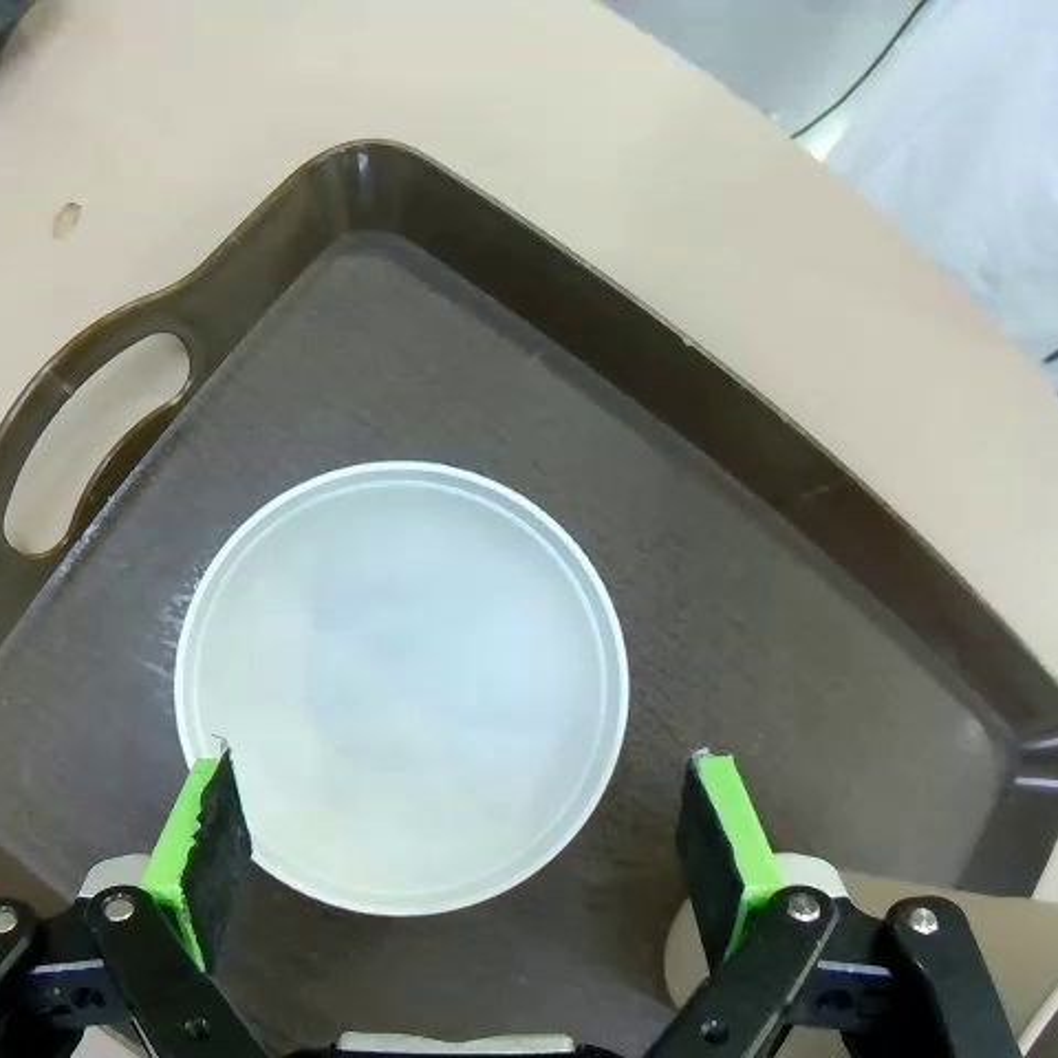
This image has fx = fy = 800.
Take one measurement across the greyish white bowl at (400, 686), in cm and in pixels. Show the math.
Actual size ≈ 11.4 cm
Edge pixels: (276, 497), (533, 873)
Size in pixels = √((533 - 276)² + (873 - 497)²) = 455 px
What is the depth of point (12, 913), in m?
0.084
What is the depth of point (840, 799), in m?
0.260
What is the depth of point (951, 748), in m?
0.271
